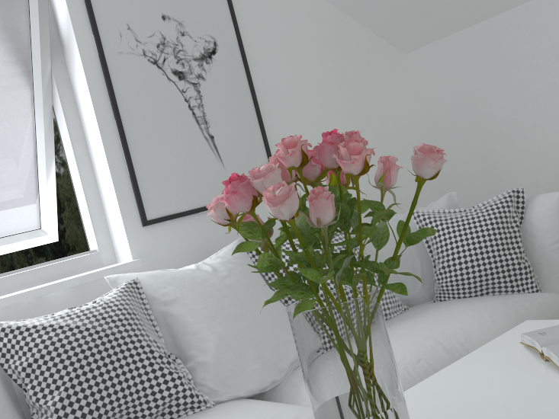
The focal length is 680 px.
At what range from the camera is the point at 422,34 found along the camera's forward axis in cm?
363

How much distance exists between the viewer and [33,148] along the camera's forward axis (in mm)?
2784

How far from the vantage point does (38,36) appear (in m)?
2.60

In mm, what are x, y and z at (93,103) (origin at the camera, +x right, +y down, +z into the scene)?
(-724, -411, 2613)

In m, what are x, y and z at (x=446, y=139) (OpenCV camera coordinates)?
(0.92, -0.39, 3.74)

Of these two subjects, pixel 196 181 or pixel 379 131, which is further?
pixel 379 131

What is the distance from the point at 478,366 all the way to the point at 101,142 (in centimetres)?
167

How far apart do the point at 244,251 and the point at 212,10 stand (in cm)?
215

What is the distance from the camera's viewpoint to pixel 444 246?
266 cm

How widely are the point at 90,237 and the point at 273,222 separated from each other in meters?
1.72

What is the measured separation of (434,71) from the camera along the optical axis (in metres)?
3.71

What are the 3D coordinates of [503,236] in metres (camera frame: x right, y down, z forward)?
(0.86, 0.10, 2.62)

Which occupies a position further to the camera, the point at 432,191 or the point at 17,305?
the point at 432,191

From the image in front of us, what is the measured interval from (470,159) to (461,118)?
23 cm

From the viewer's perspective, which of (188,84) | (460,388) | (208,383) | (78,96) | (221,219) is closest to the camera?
(221,219)

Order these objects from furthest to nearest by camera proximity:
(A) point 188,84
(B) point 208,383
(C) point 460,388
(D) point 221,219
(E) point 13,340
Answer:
(A) point 188,84 > (B) point 208,383 > (E) point 13,340 > (C) point 460,388 > (D) point 221,219

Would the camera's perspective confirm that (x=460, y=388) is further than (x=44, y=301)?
No

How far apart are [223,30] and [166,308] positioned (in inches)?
55.9

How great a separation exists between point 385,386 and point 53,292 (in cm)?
155

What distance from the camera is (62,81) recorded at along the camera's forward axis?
106 inches

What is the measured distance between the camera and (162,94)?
2799 mm

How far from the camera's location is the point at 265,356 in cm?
219

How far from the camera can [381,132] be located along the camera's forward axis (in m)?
3.62
